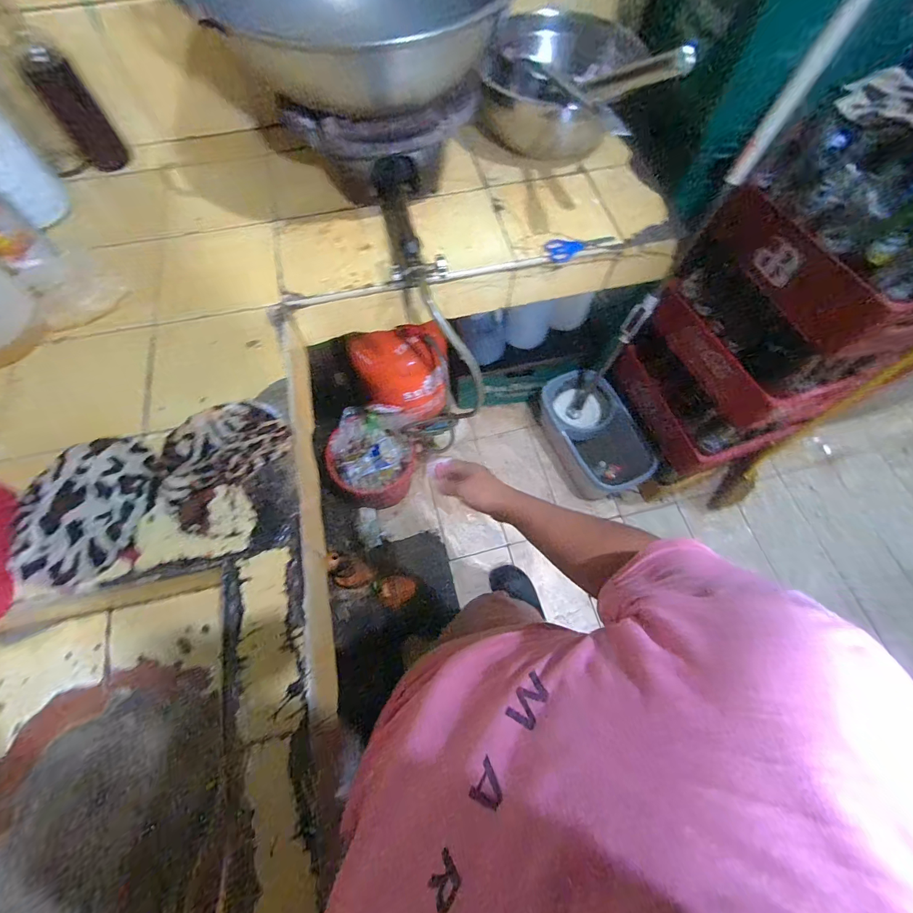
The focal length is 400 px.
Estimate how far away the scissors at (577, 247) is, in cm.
70.2
